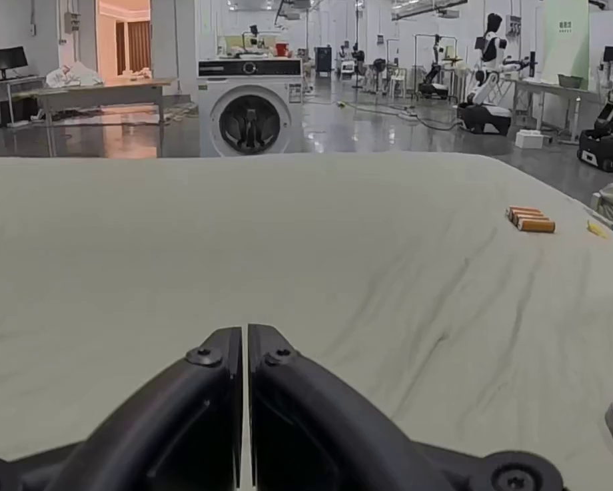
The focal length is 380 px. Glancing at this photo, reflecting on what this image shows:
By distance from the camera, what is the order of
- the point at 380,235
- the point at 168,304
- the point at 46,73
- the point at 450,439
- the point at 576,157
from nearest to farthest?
the point at 450,439
the point at 168,304
the point at 380,235
the point at 576,157
the point at 46,73

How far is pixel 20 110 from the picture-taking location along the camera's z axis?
4.418 metres

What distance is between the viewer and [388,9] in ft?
22.273

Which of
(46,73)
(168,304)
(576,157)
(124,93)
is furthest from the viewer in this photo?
(46,73)

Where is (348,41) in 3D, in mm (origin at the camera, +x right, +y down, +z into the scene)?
(976, -4105, 6970)

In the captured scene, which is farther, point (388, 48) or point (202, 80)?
point (388, 48)

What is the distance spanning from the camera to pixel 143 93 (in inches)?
72.02

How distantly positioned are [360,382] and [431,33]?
836.1cm

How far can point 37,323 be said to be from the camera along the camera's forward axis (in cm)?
35.9

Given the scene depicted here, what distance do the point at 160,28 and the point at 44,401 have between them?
22.839 ft

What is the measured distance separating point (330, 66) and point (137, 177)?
734.5cm

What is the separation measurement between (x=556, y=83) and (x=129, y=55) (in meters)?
7.344

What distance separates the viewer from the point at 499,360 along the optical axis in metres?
0.359

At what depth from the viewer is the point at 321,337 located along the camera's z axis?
0.396 m

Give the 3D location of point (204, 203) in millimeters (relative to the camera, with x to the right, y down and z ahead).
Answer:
(-195, -78, 701)

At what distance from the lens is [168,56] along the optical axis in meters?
5.795

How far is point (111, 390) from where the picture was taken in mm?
304

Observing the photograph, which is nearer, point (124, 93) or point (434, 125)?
point (124, 93)

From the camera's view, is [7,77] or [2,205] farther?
[7,77]

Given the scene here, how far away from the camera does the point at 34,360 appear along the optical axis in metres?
0.311

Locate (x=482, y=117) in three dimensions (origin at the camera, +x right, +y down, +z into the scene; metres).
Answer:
(2.232, -1.471, 4.220)

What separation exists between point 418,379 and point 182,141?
3917 millimetres

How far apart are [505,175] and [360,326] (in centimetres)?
75.1
